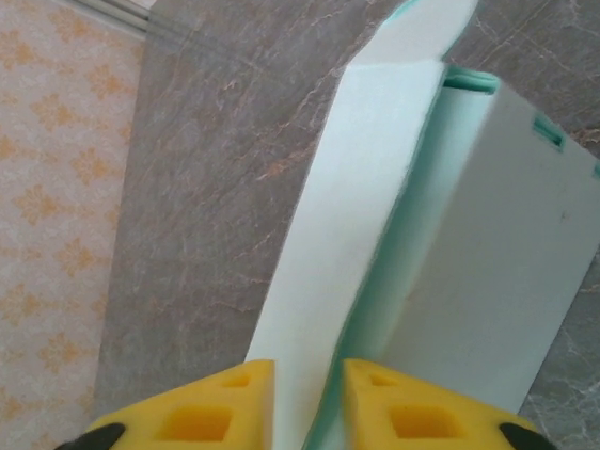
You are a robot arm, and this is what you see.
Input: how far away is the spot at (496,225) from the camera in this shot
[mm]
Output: 104
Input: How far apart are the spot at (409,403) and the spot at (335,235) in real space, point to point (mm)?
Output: 43
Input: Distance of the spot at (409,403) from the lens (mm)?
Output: 71
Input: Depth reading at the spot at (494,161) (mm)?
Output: 94
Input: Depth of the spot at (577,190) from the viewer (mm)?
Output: 123
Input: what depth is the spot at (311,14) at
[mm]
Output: 306
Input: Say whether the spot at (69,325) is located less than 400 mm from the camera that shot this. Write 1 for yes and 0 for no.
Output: 0
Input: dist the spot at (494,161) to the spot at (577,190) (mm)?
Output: 48
